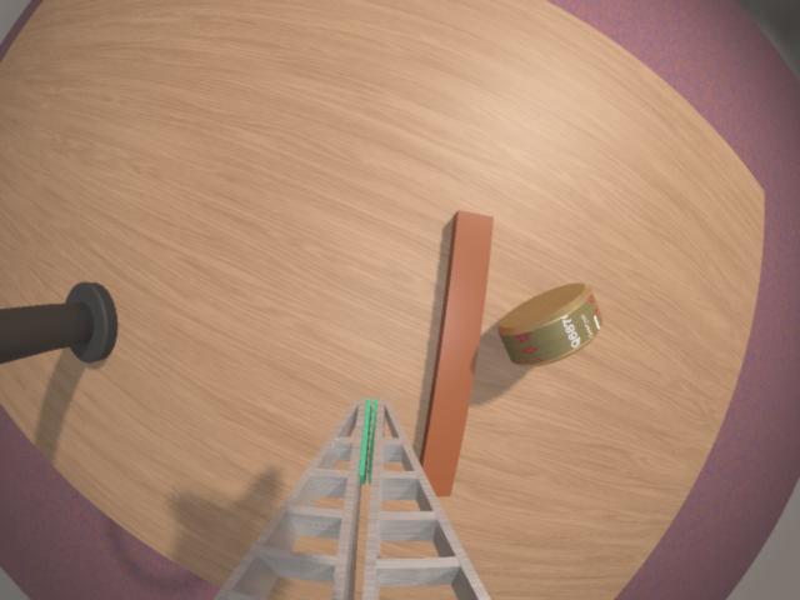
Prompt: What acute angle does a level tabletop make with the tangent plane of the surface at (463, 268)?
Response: 0°

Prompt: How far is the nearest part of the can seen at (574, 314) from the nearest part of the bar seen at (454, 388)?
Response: 0.5 inches

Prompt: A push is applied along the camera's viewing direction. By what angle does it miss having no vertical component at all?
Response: 87°

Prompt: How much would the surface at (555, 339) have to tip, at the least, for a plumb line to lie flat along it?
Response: 65°

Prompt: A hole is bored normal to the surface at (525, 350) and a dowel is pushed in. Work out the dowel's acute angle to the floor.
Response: 30°

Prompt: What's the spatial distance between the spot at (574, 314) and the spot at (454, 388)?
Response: 4.6 inches

